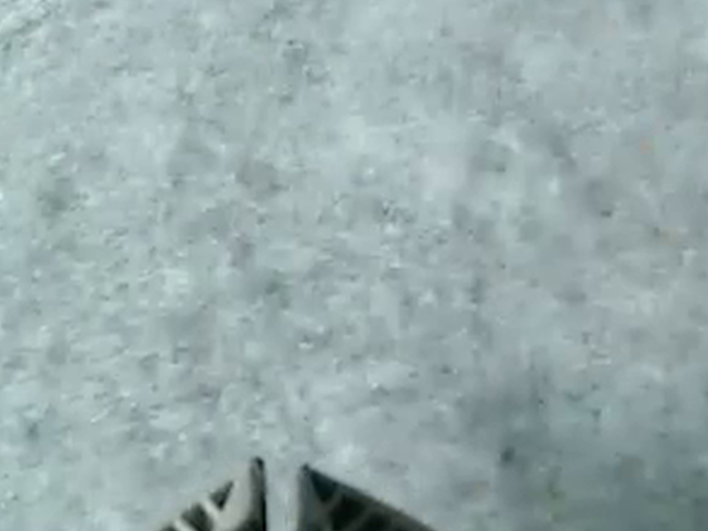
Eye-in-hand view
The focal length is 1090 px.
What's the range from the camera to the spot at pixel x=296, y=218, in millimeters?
I'd say 164 millimeters.
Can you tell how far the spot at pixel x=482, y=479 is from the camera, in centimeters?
It's 14.5 centimeters away.
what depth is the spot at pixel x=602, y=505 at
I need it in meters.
Approximately 0.139 meters.
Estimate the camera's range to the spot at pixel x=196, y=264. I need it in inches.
It's roughly 6.6 inches from the lens.
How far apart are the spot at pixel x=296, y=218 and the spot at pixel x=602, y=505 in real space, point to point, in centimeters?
The distance is about 6.1 centimeters.
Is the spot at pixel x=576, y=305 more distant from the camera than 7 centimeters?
yes
